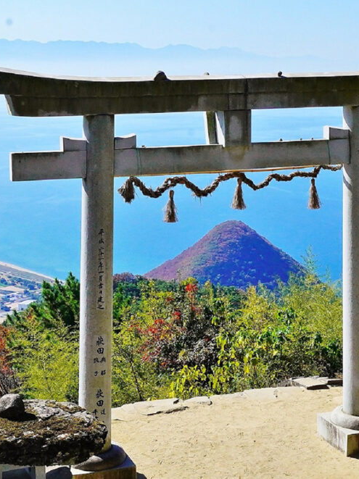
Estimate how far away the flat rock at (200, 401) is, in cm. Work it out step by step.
Endpoints: (183, 401), (211, 400)
Real size ≈ 32.8 cm
Size in the image = √((211 - 183)² + (401 - 400)²) = 28 px
Focal length ≈ 770 px
Depth = focal length · real size / size in the image = 770 · 32.8 / 28 = 902.0 cm
